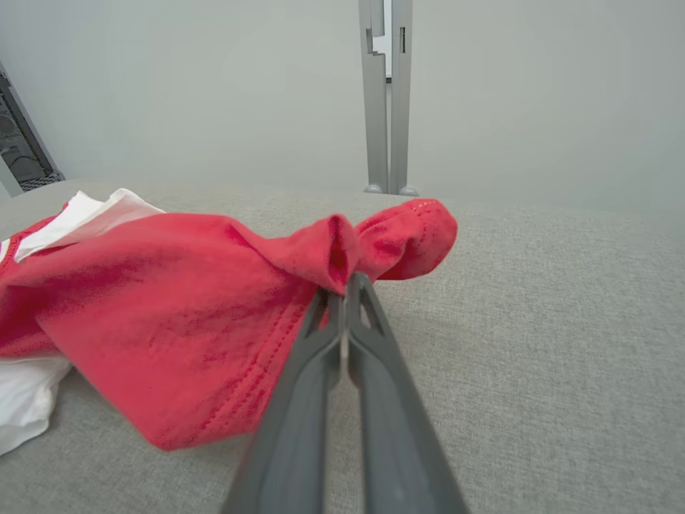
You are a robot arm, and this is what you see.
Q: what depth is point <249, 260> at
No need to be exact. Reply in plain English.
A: Point <249, 260> appears at a camera distance of 13 cm.
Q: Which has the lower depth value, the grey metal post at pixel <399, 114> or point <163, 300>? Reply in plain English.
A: Out of the grey metal post at pixel <399, 114> and point <163, 300>, closest to the camera is point <163, 300>.
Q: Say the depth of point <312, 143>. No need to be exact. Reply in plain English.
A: Point <312, 143> has a depth from the camera of 68 cm.
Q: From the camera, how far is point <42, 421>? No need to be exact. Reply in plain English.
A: Looking through the camera, point <42, 421> is about 18 cm away.
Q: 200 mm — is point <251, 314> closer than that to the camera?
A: Yes
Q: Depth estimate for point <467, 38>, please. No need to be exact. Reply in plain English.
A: Seen from the camera, point <467, 38> lies at a depth of 51 cm.
